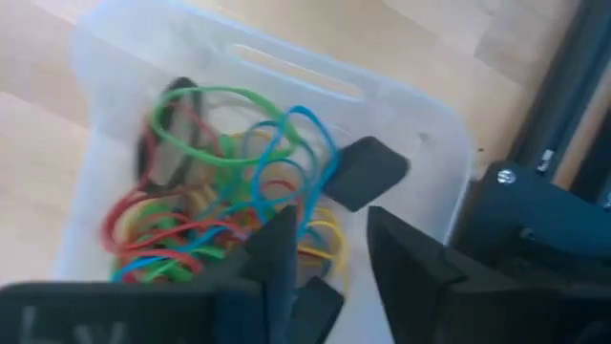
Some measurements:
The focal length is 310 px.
Question: Between the bin at pixel column 419, row 134 and the surface at column 172, row 113, which is further from where the shot was taken?
Answer: The bin at pixel column 419, row 134

Question: Between the surface at column 189, row 218 and the surface at column 550, row 236, which is further from where the shot was taken?
Answer: The surface at column 550, row 236

Question: What's the depth of the surface at column 194, row 19 in this frame? I need it in inches. A rough figure will do.
Answer: 7 in

Question: What distance separates the surface at column 315, row 292 from the camera? I need it in inches. A rough figure will do.
Answer: 6 in

Question: At what distance from the camera does the surface at column 227, row 80 appear? I need it in inches. A rough figure will do.
Answer: 7 in

Question: What's the camera depth reading for the surface at column 292, row 57? I need it in inches. A rough figure will do.
Answer: 7 in

Question: Between the bin at pixel column 419, row 134 and the surface at column 315, row 292, what's the distance? I need it in inches. A rough figure will do.
Answer: 4 in

